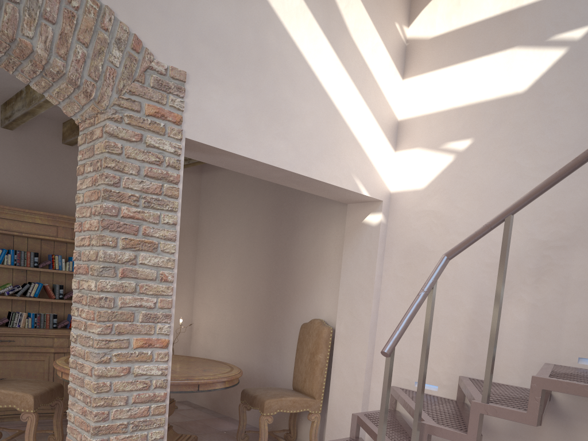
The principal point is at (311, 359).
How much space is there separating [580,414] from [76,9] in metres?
3.50

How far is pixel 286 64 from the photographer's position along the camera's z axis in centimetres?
334

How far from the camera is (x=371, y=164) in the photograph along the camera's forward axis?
4.02 metres

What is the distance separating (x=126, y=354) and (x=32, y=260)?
277 cm

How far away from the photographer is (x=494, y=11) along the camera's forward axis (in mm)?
3582

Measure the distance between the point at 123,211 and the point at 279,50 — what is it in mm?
1514

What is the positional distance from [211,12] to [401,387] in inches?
111

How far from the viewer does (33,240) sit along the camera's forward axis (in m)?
5.06

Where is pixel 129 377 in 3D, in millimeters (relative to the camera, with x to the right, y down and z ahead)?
(-1017, 100, 2906)

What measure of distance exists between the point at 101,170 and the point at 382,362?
254 centimetres

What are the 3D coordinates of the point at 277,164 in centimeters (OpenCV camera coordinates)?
(-23, -128, 340)

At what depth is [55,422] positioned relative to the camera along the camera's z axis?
14.0 feet

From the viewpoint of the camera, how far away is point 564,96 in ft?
10.7

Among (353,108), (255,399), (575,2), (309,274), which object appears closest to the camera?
(575,2)

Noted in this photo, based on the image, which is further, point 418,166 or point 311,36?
point 418,166

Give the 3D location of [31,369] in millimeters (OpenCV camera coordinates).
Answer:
(-2691, 95, 4997)

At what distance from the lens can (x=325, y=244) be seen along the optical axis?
4774 mm

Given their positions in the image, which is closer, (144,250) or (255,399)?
(144,250)

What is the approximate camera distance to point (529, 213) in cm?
342

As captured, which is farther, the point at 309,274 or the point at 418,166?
the point at 309,274

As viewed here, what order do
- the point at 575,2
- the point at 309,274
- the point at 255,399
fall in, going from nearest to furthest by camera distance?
1. the point at 575,2
2. the point at 255,399
3. the point at 309,274

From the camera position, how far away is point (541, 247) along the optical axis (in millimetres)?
3371

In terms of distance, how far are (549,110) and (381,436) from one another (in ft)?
7.85
